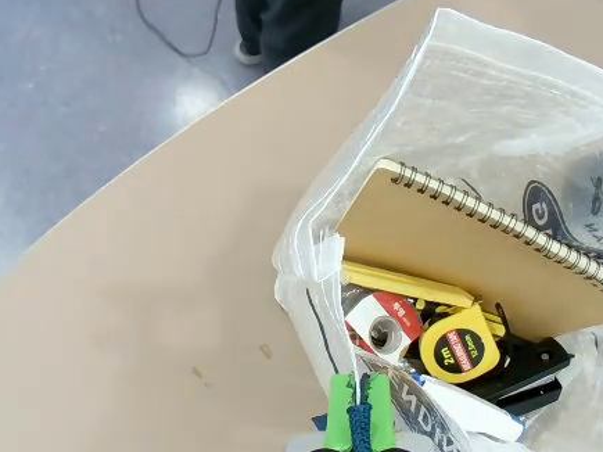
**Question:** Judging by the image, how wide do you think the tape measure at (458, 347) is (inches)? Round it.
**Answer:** around 2 inches

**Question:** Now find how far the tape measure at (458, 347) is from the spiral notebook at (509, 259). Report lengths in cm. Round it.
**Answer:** around 9 centimetres

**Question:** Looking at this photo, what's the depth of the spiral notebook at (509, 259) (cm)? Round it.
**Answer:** around 27 centimetres

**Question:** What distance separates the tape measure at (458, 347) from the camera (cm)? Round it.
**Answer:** around 34 centimetres

